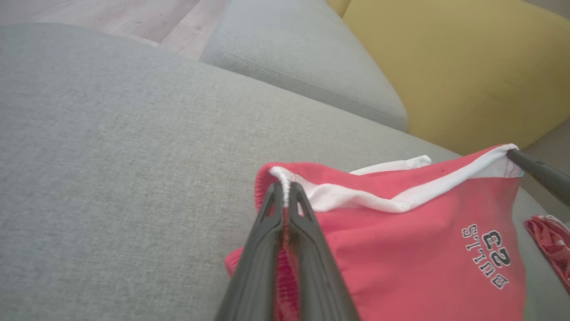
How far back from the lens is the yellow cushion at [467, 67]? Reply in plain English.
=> 52.5 cm, roughly.
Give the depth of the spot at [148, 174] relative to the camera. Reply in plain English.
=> Roughly 15.7 cm.
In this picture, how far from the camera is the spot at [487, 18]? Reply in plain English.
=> Looks like 50.9 cm.
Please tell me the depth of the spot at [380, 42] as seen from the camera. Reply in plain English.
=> Approximately 87.6 cm.
